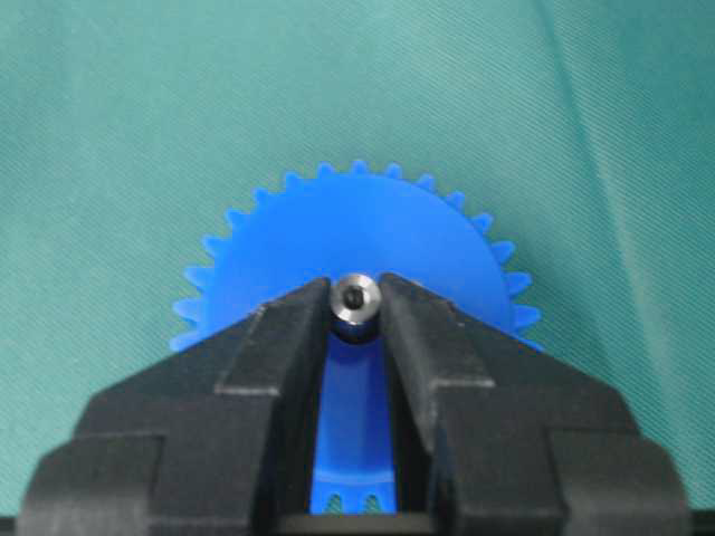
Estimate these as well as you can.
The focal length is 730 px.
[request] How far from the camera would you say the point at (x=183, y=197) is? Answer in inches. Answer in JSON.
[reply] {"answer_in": 8.3}
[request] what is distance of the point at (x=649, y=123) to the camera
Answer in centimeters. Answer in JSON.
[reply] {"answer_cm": 21.1}
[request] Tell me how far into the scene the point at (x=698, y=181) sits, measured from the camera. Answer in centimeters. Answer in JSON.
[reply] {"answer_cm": 20.5}
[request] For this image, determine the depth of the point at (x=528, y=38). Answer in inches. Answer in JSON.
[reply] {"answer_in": 8.7}
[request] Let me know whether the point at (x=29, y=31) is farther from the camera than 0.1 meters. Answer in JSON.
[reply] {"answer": true}
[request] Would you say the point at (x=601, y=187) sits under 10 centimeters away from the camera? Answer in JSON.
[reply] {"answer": false}
